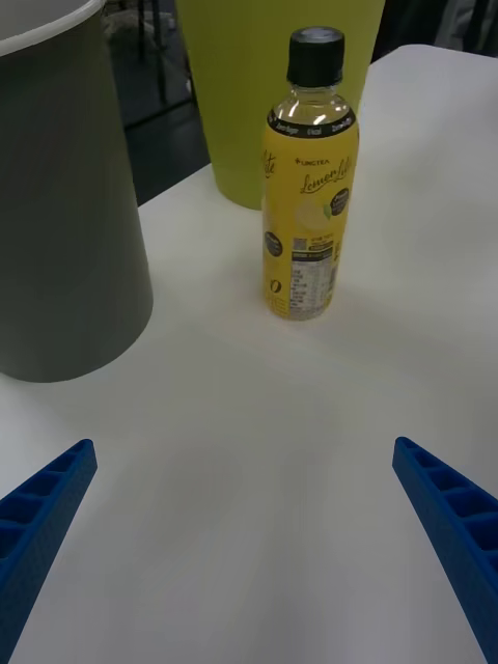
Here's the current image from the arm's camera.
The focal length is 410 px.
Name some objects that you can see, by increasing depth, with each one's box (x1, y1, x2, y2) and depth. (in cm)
1. yellow lemon drink bottle: [262, 27, 359, 320]; 23.9 cm
2. gray bin: [0, 0, 153, 382]; 26.6 cm
3. lime green bin: [177, 0, 384, 209]; 33.4 cm

